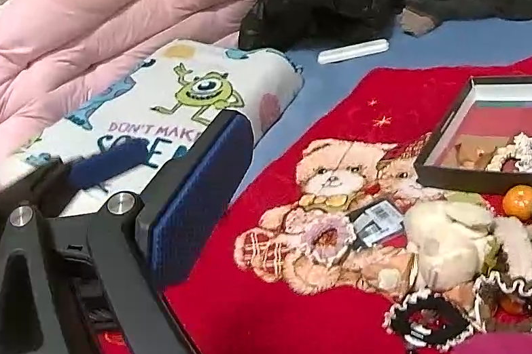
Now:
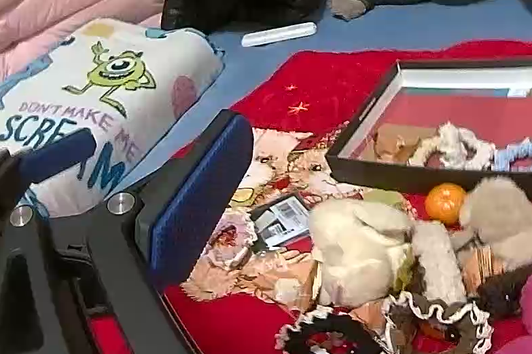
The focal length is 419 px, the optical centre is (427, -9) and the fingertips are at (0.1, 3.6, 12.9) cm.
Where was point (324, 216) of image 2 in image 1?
[419, 216]
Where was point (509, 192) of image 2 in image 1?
out of view
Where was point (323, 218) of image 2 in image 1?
[418, 217]
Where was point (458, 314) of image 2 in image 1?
out of view
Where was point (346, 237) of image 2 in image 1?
[440, 232]
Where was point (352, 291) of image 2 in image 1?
[446, 276]
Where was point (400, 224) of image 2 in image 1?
[487, 219]
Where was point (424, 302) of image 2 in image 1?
[508, 279]
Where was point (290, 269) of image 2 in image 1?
[391, 261]
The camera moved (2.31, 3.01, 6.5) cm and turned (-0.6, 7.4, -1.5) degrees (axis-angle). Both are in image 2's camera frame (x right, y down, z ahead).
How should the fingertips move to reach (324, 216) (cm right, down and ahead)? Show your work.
In image 1: (419, 216)
Lens distortion: too large to triangulate
Depth by eye ≈ 29.9 cm
Right of the camera ≈ -8.4 cm
Down from the camera ≈ 18.4 cm
Offset = (right, down, depth) - fingertips = (-8.4, 18.4, 29.9) - (0.1, 3.6, 12.9) = (-8.5, 14.8, 17.0) cm
Would the fingertips close on that exact spot? no
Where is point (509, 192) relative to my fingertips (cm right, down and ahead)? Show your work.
In image 1: out of view, so can't triangulate
Depth by eye ≈ 29.1 cm
Right of the camera ≈ 6.3 cm
Down from the camera ≈ 15.5 cm
Offset = (right, down, depth) - fingertips = (6.3, 15.5, 29.1) - (0.1, 3.6, 12.9) = (6.2, 11.9, 16.2) cm
Would the fingertips close on that exact spot? no
